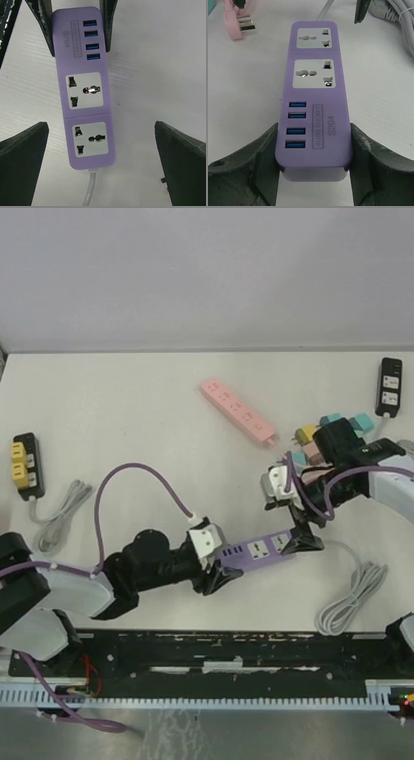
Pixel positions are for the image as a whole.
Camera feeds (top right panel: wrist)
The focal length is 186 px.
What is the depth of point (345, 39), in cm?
27.1
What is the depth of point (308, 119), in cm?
12.6
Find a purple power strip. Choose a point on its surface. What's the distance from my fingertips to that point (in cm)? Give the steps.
Where the fingertips would meet: at (315, 126), depth ≈ 14.9 cm
Purple power strip: at (315, 86), depth ≈ 14.3 cm
Ahead = object depth - fingertip depth = 14.3 - 14.9 = -0.6 cm
Right of the fingertips ≈ 0.0 cm
Down from the fingertips ≈ -3.2 cm
Distance = √(ahead² + right² + down²) = √((-0.6)² + 0.0² + (-3.2)²) = 3.3 cm
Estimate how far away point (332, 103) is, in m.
0.13
